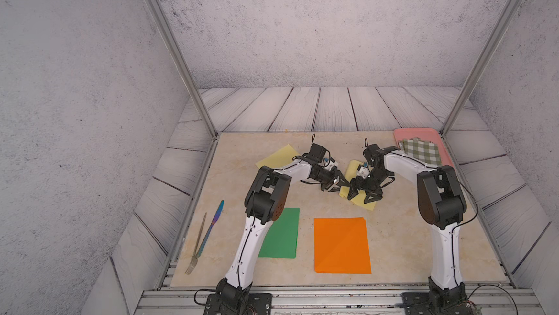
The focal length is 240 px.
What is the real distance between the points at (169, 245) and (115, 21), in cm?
74.9
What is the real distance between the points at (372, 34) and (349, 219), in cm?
70.3
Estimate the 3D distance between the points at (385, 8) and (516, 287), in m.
1.05
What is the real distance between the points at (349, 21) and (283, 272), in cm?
89.9
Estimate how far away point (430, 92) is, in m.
1.10
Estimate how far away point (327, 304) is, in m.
0.76
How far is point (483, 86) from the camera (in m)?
0.99
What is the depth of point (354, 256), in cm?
85.0
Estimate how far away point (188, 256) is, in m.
0.85
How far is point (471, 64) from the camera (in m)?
1.00
